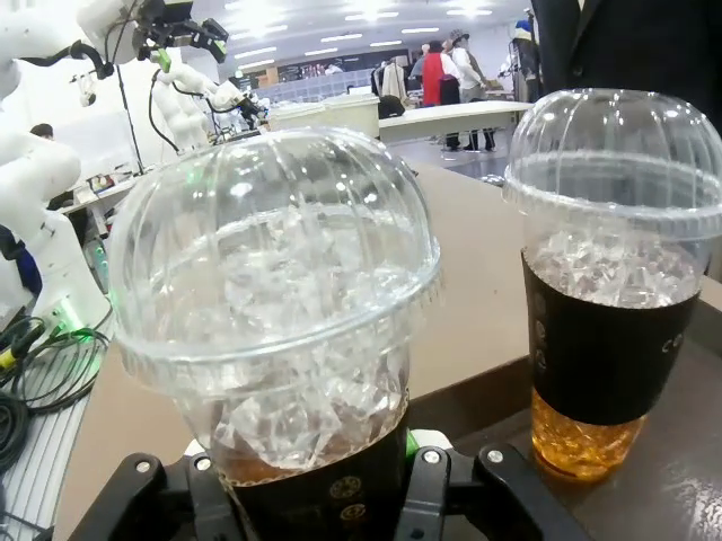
### Which is at a greater distance from the camera, the spot at 85,156 or the spot at 152,415?
The spot at 85,156

### Given the spot at 320,49 and the spot at 449,111, return the one closer to the camera.
The spot at 449,111

### I wonder if the spot at 284,41 is further away from the camera than the spot at 97,417.
Yes

